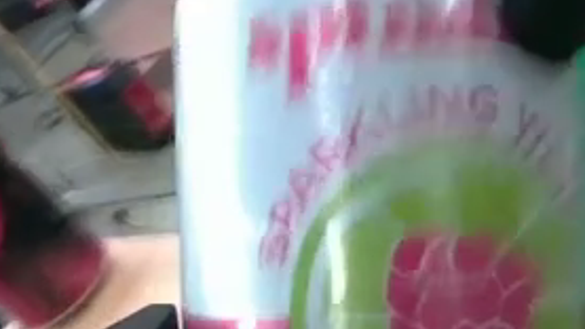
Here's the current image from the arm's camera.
Q: How far from the camera would you say pixel (110, 266) is? No need to be exact.
A: 38 centimeters
Q: Which object lies further away from the lens, pixel (1, 188) or pixel (433, 121)?
A: Pixel (1, 188)
Q: Checking: how far is pixel (127, 87) from my camera right now? No need to be exact.
A: 294 centimeters
Q: Tell which is farther away: pixel (425, 3) or pixel (134, 91).
A: Pixel (134, 91)
Q: Tell me the distance from the viewpoint to pixel (96, 110). No need to be exact.
A: 299 centimeters
Q: Estimate, in the real 3D scene, the distance from pixel (433, 121) to pixel (110, 266). No need to be exact.
A: 32 centimeters
Q: How far apart, point to point, are pixel (96, 110) and pixel (425, 3)? No need to be exact.
A: 304 centimeters
